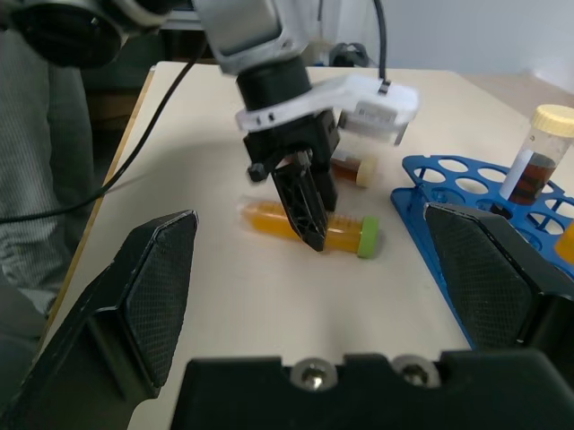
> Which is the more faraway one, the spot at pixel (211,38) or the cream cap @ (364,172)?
The cream cap @ (364,172)
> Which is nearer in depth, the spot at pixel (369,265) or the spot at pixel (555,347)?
The spot at pixel (555,347)
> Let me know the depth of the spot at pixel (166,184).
32.0 centimeters
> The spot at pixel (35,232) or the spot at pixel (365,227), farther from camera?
The spot at pixel (35,232)
